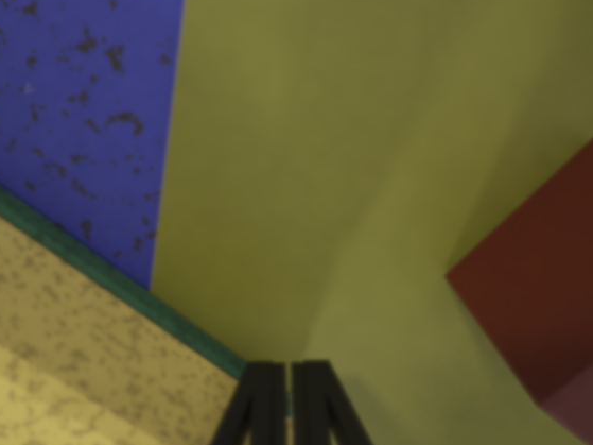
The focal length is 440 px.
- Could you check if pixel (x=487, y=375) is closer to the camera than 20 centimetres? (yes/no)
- Yes.
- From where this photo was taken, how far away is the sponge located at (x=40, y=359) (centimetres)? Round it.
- ~6 centimetres.
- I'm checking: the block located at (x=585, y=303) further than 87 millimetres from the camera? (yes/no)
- No.
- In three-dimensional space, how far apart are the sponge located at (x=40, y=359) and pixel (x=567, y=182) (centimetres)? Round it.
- ~8 centimetres.
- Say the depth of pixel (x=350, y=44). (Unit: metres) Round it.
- ~0.07 metres.
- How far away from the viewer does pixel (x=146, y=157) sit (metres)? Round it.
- ~0.08 metres.
